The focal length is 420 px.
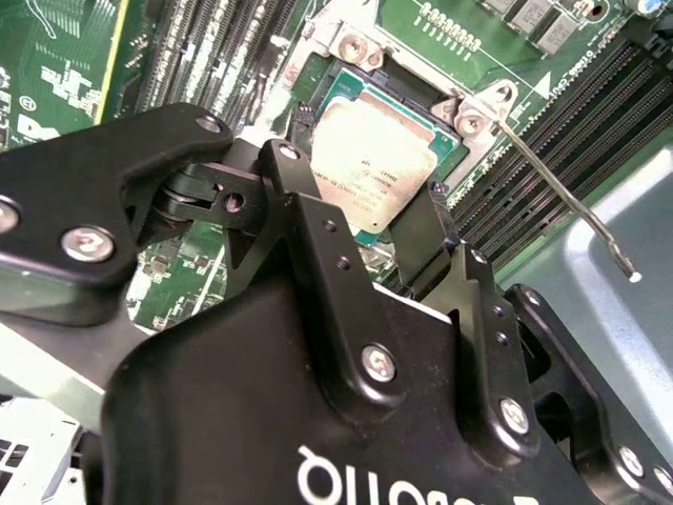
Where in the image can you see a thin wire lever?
[591, 219]

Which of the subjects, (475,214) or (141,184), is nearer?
(141,184)

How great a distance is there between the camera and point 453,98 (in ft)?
0.446

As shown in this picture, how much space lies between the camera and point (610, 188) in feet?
0.527

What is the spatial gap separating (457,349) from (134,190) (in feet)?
0.246

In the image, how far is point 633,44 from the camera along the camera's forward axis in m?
0.125

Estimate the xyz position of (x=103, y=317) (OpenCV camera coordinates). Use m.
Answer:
(-0.036, 0.010, 0.064)

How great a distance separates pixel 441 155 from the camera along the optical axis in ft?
0.490

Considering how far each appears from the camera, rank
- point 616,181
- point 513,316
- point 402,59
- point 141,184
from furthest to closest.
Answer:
1. point 616,181
2. point 402,59
3. point 513,316
4. point 141,184

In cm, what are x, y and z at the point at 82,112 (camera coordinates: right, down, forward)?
(-8.9, -4.9, 14.6)

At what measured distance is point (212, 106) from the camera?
0.462 feet

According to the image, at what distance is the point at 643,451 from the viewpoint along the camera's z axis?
0.292 ft

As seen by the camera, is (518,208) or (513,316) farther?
(518,208)

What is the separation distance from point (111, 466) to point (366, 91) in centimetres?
11.9

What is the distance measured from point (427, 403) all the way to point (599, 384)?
0.055 meters

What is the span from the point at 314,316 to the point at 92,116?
125 millimetres

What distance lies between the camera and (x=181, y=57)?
0.130 meters

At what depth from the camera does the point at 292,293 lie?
8.1 cm
